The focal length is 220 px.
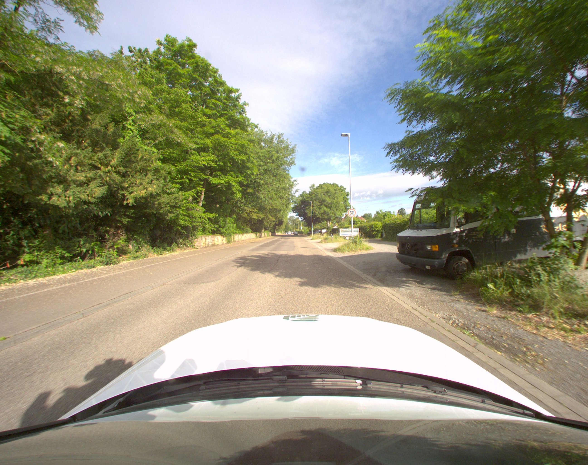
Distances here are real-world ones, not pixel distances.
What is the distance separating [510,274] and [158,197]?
42.5ft

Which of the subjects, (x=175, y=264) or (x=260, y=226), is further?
(x=260, y=226)

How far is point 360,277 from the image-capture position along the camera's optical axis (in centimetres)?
644

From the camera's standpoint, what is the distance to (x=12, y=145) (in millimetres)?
5164

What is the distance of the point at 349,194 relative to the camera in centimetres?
6353

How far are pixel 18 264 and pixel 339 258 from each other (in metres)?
11.7

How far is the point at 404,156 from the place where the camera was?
189 inches

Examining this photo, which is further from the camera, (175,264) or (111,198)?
(111,198)

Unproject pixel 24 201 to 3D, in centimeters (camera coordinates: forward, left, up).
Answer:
(874, 1089, 114)

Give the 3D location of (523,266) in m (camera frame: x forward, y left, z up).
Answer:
(4.11, -4.22, -0.65)

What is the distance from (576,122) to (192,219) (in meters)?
21.1

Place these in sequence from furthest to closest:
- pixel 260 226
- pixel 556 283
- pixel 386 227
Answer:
pixel 260 226
pixel 386 227
pixel 556 283

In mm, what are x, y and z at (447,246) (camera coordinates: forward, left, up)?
(5718, -3874, -384)

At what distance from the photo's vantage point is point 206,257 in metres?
10.9

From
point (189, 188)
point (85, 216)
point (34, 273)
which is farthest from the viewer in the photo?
point (189, 188)

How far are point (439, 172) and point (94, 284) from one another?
27.7 feet

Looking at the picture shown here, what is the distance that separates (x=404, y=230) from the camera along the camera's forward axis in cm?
703

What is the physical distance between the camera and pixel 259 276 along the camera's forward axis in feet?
21.8

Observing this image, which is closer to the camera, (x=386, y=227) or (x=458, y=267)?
(x=458, y=267)

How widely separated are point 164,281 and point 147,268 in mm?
2086

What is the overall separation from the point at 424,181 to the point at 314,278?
146 inches

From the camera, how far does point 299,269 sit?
774 cm

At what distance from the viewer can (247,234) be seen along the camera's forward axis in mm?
41591
